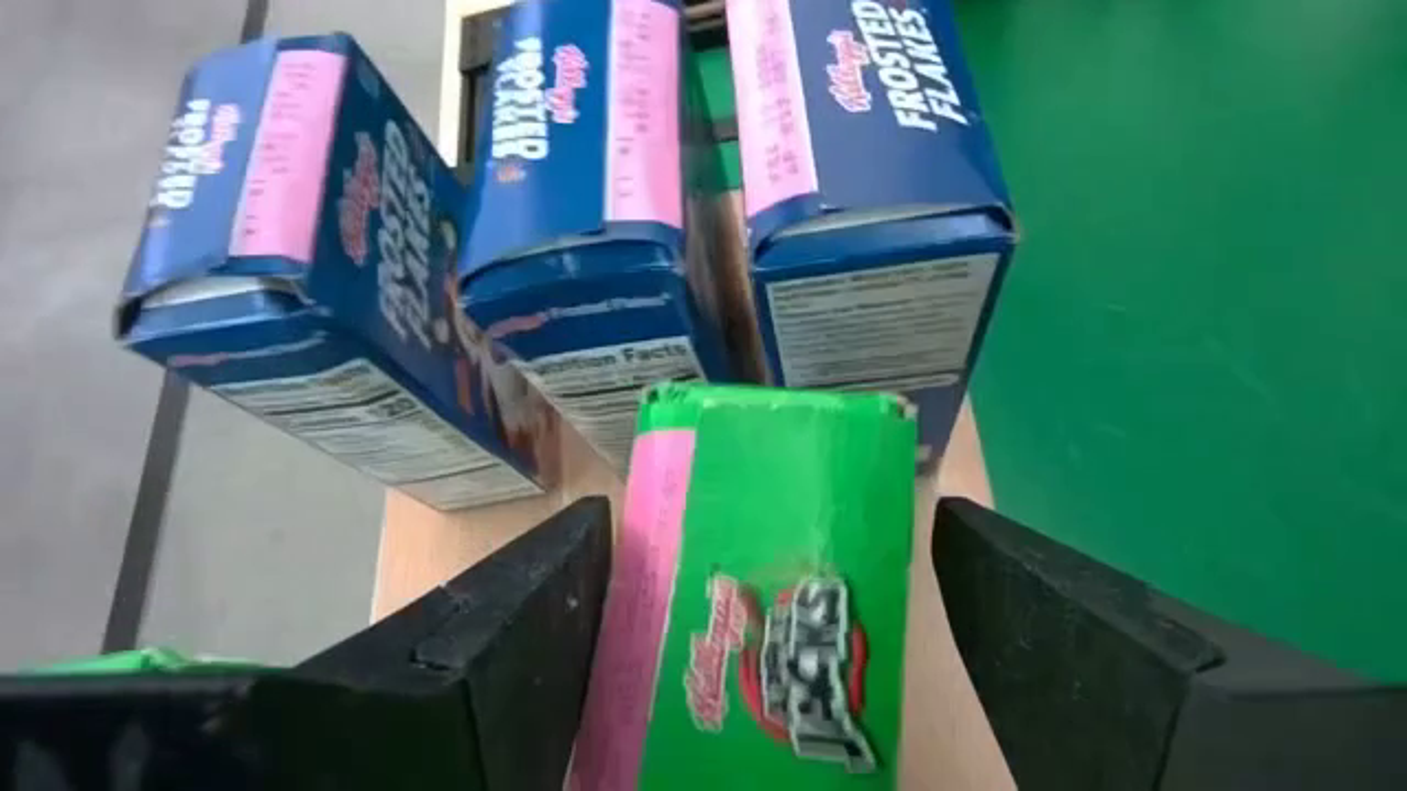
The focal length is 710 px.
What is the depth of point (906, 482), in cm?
9.1
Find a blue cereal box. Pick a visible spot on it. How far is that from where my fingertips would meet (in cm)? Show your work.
Where the fingertips would meet: at (775, 526), depth ≈ 11.0 cm
Blue cereal box: at (291, 297), depth ≈ 12.9 cm
Ahead = object depth − fingertip depth = 12.9 − 11.0 = 1.9 cm
Right of the fingertips ≈ -8.7 cm
Down from the fingertips ≈ -3.8 cm
Total distance = √(ahead² + right² + down²) = √(1.9² + (-8.7)² + (-3.8)²) = 9.7 cm
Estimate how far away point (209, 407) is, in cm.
150.3
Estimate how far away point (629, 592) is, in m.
0.091
